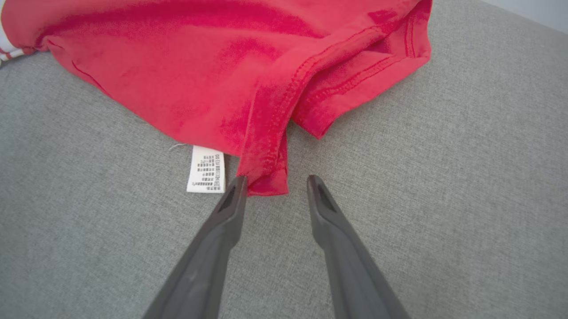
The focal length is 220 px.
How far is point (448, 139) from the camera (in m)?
0.14
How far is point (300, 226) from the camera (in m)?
0.12
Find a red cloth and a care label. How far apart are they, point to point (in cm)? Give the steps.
Red cloth: at (222, 68), depth ≈ 13.9 cm
Care label: at (206, 182), depth ≈ 12.7 cm
Offset across the image ≈ 7.2 cm
Depth offset = 13.9 - 12.7 = 1.2 cm
Distance = √(offset across the image² + depth offset²) = √(7.2² + 1.2²) = 7.3 cm
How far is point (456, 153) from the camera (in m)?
0.14
